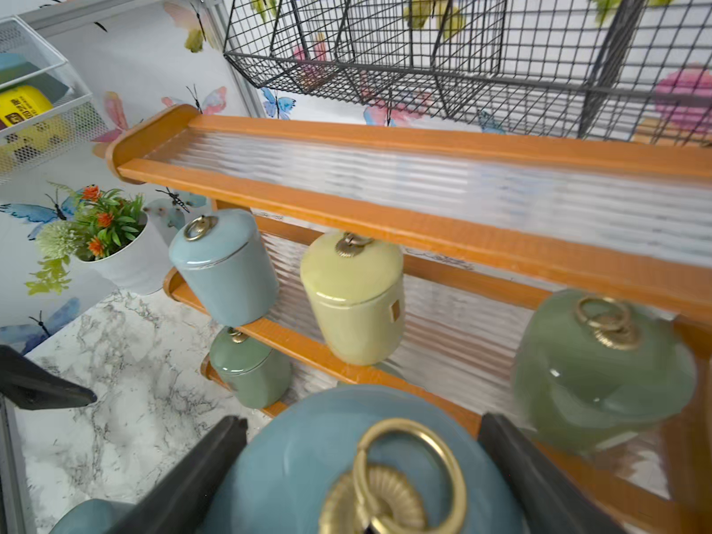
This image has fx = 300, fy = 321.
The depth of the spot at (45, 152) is 0.420 m.
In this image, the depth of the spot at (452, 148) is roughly 0.204 m.
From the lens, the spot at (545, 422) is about 0.192 m away.
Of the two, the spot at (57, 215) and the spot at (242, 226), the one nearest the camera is the spot at (242, 226).
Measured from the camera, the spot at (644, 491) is 0.180 m away.
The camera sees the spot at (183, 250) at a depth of 0.256 m.
